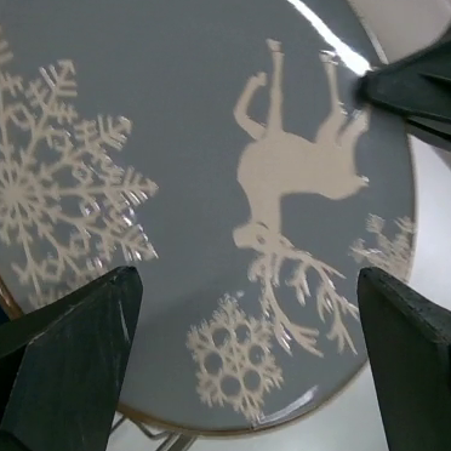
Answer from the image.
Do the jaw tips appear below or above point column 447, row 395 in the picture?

The jaw tips appear above point column 447, row 395 in the picture.

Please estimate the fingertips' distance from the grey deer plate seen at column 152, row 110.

7 cm from the fingertips.

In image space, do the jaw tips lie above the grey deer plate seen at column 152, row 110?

No.

